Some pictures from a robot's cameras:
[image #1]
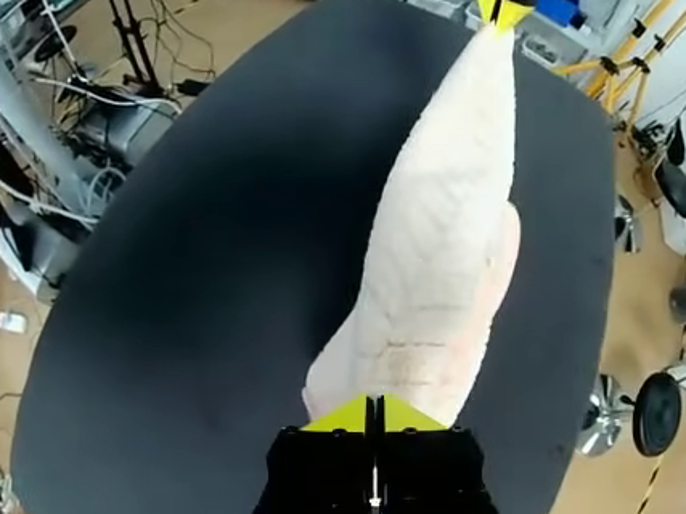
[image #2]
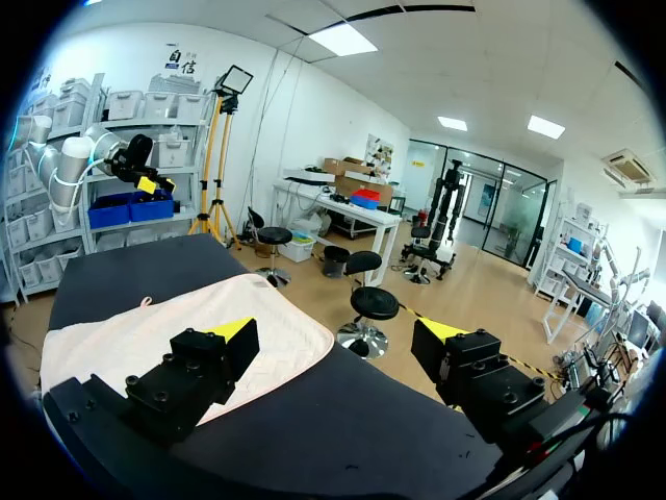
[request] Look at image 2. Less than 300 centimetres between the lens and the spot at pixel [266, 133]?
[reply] yes
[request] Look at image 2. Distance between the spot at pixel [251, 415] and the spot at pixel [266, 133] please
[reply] 276 centimetres
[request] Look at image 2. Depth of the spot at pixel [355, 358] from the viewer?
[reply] 39 centimetres
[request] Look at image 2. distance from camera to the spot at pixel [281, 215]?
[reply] 297 centimetres
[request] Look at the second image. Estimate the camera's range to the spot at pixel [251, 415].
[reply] 24 centimetres
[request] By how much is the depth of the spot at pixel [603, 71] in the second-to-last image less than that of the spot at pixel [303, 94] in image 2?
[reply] 135 centimetres
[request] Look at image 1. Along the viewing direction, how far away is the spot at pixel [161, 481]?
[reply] 27 centimetres
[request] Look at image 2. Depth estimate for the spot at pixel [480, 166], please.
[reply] 418 centimetres
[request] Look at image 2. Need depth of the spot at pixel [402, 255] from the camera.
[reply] 302 centimetres
